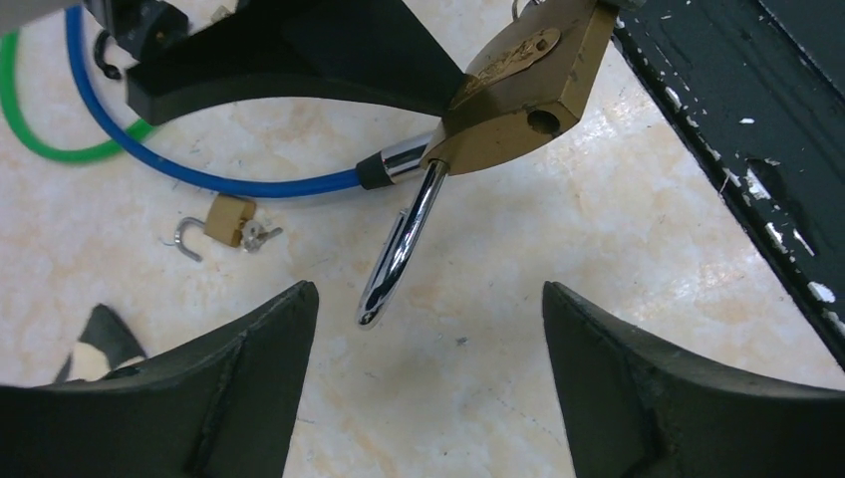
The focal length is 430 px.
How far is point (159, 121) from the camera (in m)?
0.124
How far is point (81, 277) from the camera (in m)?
0.381
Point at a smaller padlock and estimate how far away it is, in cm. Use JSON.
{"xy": [233, 209], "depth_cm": 32.2}
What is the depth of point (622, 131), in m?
0.252
